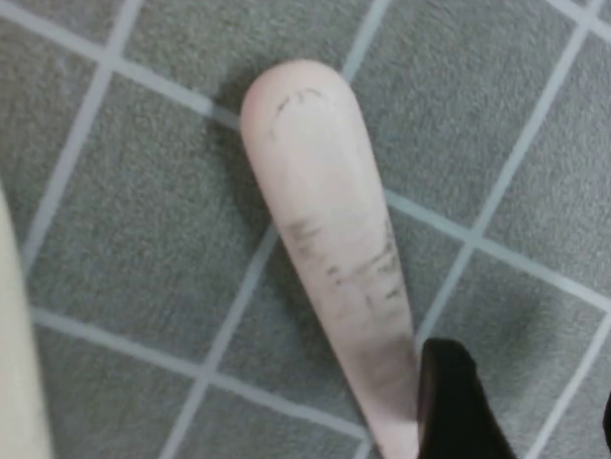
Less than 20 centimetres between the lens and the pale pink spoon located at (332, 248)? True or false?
true
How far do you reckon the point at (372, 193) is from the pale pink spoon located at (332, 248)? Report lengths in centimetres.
Straight line: 1.2 centimetres.
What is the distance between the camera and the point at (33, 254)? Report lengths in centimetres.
It's roughly 11.2 centimetres from the lens.
